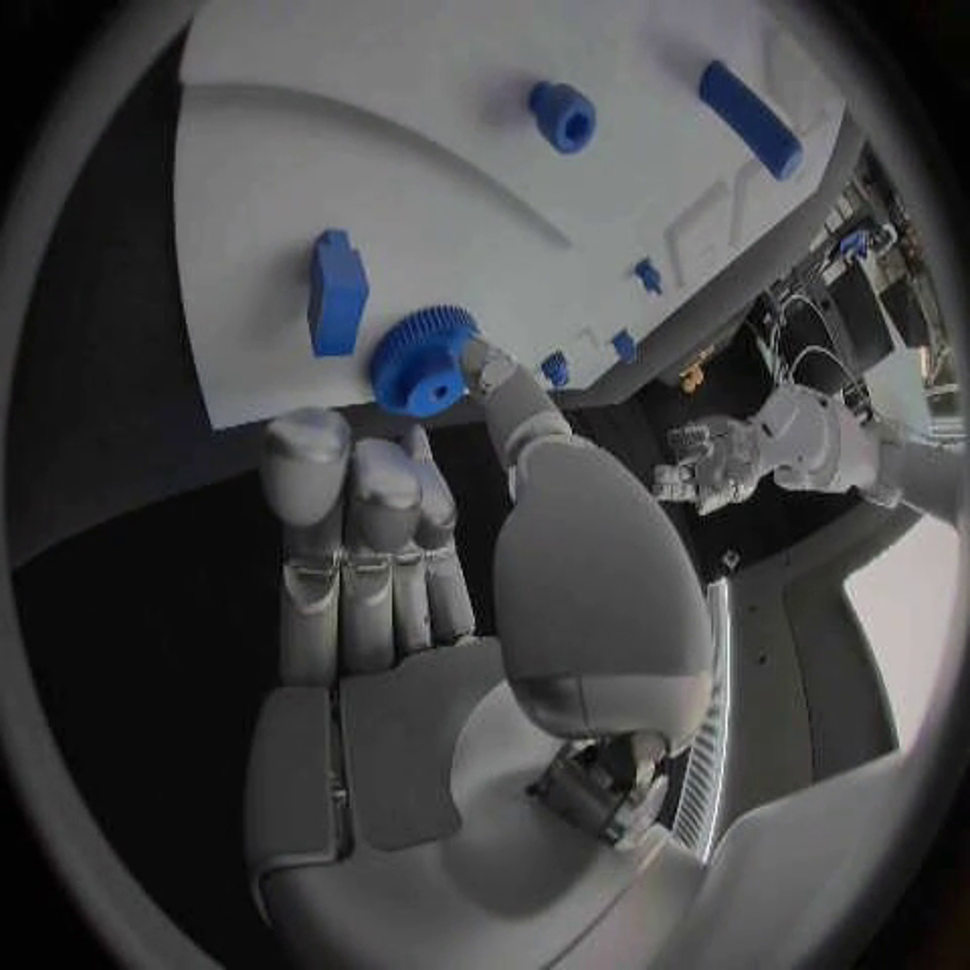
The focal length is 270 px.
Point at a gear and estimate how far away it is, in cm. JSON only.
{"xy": [425, 362], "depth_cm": 11.7}
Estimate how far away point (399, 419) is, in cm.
19.6
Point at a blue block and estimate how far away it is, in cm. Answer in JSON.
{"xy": [338, 289], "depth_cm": 5.6}
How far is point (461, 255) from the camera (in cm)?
9.5
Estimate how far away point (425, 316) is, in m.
0.11
